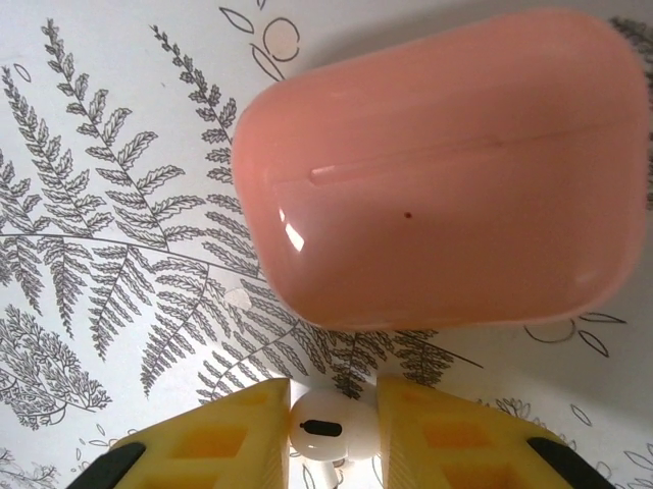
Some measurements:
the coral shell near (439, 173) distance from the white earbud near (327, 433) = 2.5 in.
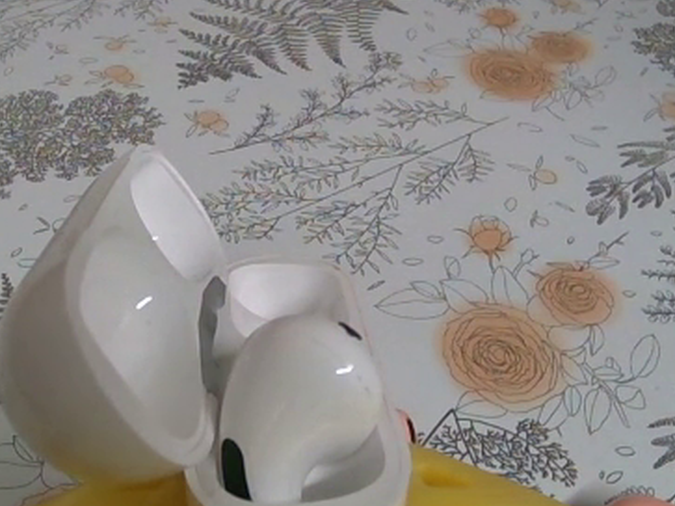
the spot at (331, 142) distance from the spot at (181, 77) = 3.4 in.
